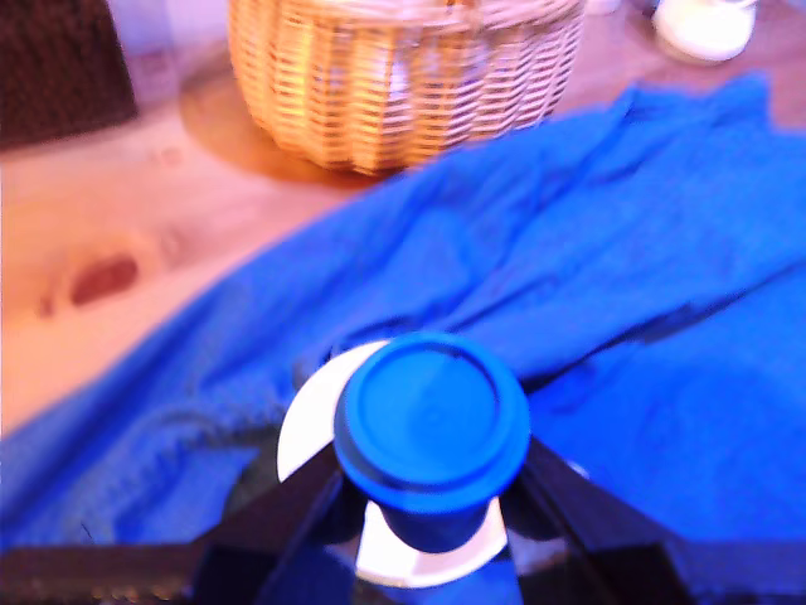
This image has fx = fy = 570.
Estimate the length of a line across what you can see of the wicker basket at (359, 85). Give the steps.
Real span ≈ 20.5 cm
Opposite edges: (239, 86), (564, 86)
Apparent span = 564 - 239 = 325 px
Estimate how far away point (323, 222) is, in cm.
28.7
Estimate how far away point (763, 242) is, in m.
0.305
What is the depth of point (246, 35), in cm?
32.3
